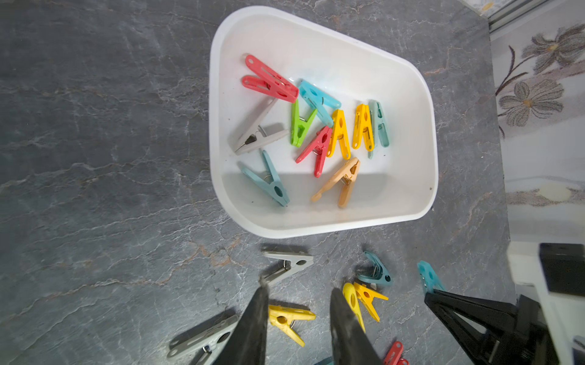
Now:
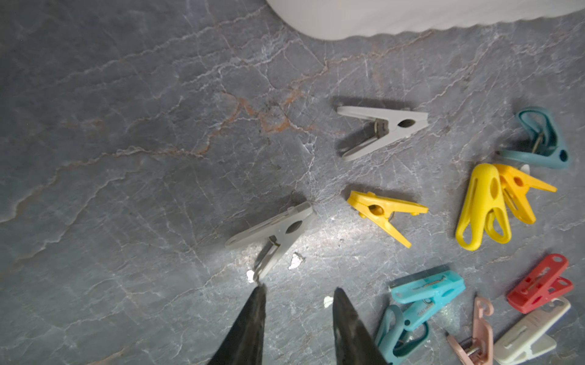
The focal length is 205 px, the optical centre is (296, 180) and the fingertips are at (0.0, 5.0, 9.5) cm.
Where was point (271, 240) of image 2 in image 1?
[204, 349]
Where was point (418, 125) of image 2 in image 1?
[308, 263]
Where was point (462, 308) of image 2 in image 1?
out of view
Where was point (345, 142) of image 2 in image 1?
[265, 271]
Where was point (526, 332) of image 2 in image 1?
out of view
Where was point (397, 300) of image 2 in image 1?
out of view
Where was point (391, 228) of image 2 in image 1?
[291, 332]
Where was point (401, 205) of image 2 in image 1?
[298, 314]
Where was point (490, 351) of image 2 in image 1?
out of view
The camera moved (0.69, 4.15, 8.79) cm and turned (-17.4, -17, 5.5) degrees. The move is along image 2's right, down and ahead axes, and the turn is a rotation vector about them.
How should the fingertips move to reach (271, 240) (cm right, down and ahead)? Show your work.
In image 1: (204, 349)
Lens distortion: small, but non-square pixels can throw off triangulation
Estimated depth: about 12.8 cm
Right of the camera: about -1.6 cm
Down from the camera: about 3.6 cm
From the fingertips = (right, down, depth) - fingertips = (-1.6, 3.6, 12.8) - (0.0, 5.0, 9.5) = (-1.6, -1.4, 3.3) cm
Would closing now pinch that exact spot? no
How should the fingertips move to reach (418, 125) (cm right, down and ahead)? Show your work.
In image 1: (308, 263)
Lens distortion: small, but non-square pixels can throw off triangulation
Estimated depth: about 12.2 cm
Right of the camera: about 7.2 cm
Down from the camera: about -3.1 cm
From the fingertips = (right, down, depth) - fingertips = (7.2, -3.1, 12.2) - (0.0, 5.0, 9.5) = (7.2, -8.1, 2.7) cm
Would closing now pinch that exact spot? no
